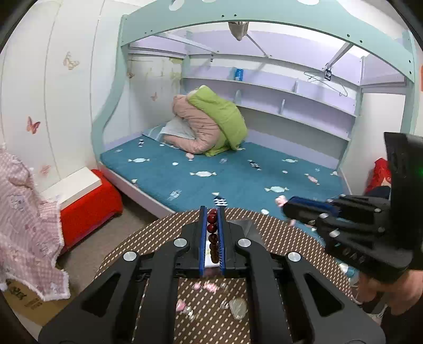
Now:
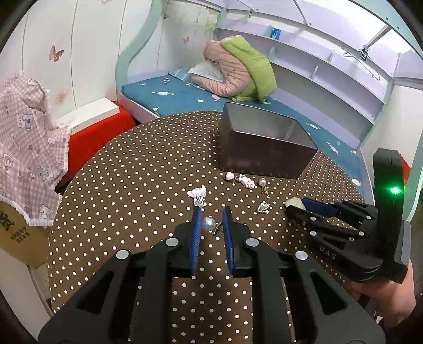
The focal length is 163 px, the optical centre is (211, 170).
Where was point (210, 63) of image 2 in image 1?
[180, 121]
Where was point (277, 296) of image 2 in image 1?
on the gripper
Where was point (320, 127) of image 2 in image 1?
[297, 158]
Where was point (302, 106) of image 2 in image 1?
[276, 143]
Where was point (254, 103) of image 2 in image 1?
[228, 153]
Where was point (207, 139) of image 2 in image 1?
hidden
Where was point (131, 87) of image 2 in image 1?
[109, 156]
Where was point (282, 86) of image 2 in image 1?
[252, 127]
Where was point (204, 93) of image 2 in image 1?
[178, 153]
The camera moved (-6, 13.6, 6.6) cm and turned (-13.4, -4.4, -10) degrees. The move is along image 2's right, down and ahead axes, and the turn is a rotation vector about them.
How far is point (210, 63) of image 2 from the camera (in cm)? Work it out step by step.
Same point in image 1: (180, 121)
Lens distortion: too large to triangulate
Depth by eye ≈ 116.1 cm
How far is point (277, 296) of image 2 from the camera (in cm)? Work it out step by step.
Same point in image 1: it moves with the camera, so can't triangulate
Depth by eye ≈ 4.0 cm
